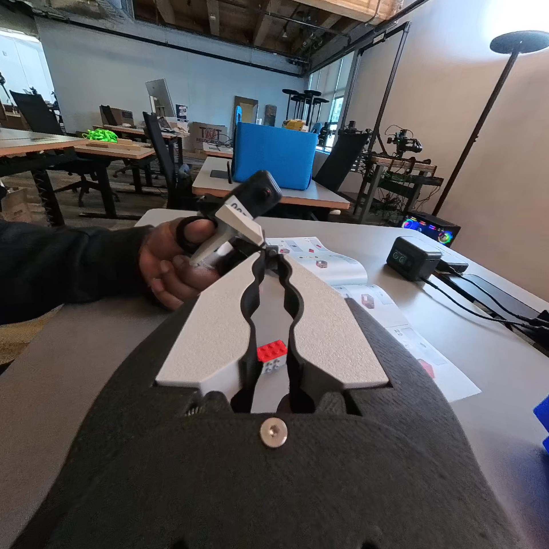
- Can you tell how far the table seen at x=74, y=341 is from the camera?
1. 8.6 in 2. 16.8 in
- 1. 8.6 in
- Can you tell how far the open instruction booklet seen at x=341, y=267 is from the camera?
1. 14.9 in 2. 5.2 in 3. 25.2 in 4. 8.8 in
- 1. 14.9 in
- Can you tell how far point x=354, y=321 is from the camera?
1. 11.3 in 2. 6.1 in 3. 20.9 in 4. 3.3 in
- 4. 3.3 in
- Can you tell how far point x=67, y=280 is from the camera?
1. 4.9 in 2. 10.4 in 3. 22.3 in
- 2. 10.4 in
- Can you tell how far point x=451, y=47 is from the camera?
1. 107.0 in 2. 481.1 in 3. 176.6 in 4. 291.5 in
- 1. 107.0 in
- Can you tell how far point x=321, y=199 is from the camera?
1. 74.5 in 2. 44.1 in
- 2. 44.1 in
